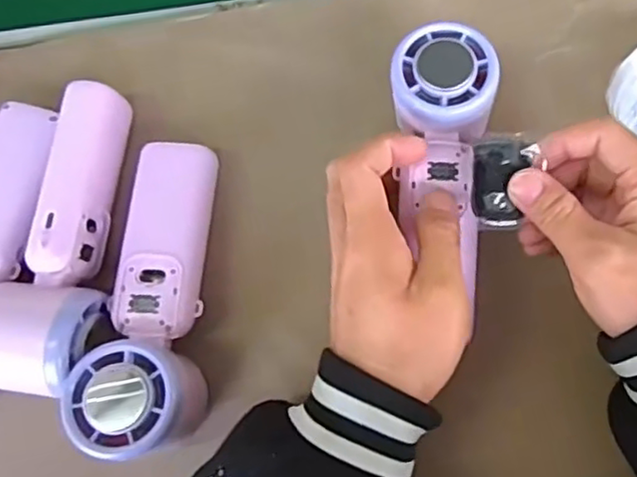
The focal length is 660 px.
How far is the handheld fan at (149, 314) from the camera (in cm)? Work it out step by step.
Edge pixels: (145, 144), (131, 458)
Actual size ≈ 16.5 cm
Apparent size = sqrt((145 - 131)^2 + (458 - 144)^2) = 314 px
Distance = focal length * actual size / apparent size = 660 * 16.5 / 314 = 34.7 cm
